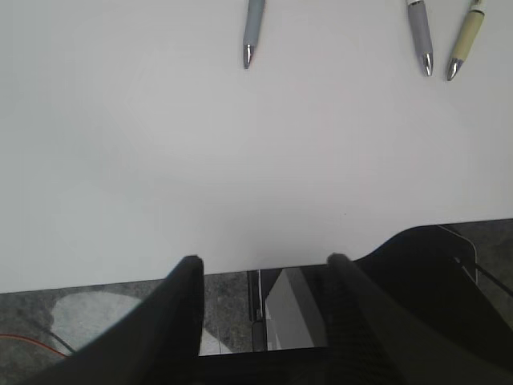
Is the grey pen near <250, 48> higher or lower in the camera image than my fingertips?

higher

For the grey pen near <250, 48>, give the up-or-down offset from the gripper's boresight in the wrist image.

up 0.06 meters

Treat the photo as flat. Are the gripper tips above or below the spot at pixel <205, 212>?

below

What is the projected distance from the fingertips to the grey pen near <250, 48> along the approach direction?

0.21 meters

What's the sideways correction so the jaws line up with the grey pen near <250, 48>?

left 0.01 meters

